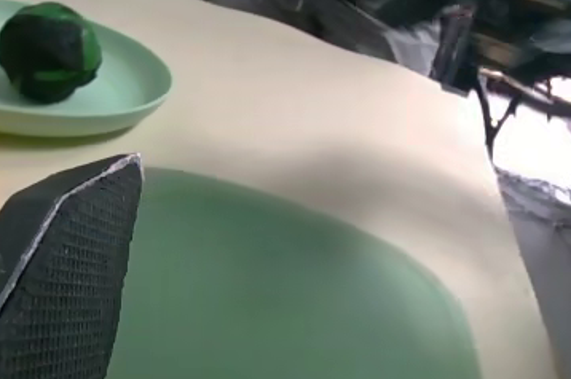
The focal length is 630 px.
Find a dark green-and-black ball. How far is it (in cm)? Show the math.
Pixel: (47, 46)
Edge pixels: (20, 9), (74, 90)
Span in the image = √((74 − 20)² + (90 − 9)²) = 97 px
Actual span ≈ 5.7 cm
Depth = focal length × actual span / span in the image = 630 × 5.7 / 97 = 37.0 cm
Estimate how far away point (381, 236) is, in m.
0.37
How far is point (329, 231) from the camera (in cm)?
35.7
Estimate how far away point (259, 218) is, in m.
0.34
